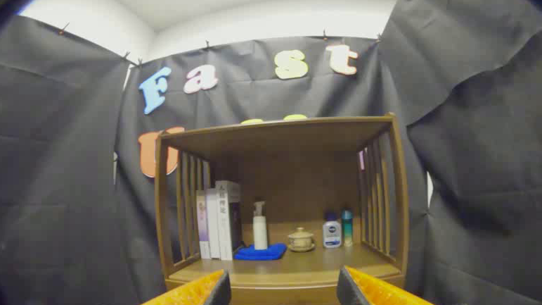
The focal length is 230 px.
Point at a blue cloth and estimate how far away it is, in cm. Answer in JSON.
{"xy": [247, 253], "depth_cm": 63.7}
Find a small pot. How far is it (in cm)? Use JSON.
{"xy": [301, 237], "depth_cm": 70.0}
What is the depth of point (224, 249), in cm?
62.8
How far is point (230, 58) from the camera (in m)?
1.233
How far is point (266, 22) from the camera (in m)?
1.386
